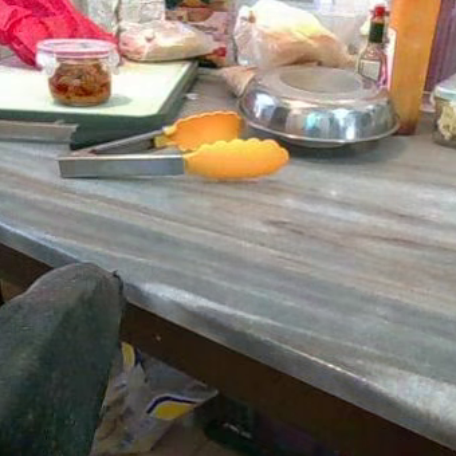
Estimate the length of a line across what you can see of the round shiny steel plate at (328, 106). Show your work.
True span ≈ 15.2 cm
Opposite edges: (239, 106), (392, 106)
Span in the image = 392 - 239 = 153 px
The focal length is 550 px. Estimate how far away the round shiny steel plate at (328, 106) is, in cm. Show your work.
Depth = focal length * true span / span in the image = 550 * 15.2 / 153 = 54.6 cm
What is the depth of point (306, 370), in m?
0.262
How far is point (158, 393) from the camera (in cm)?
91.0
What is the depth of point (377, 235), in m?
0.377
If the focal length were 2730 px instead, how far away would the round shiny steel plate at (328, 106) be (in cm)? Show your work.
Depth = focal length * true span / span in the image = 2730 * 15.2 / 153 = 271.2 cm
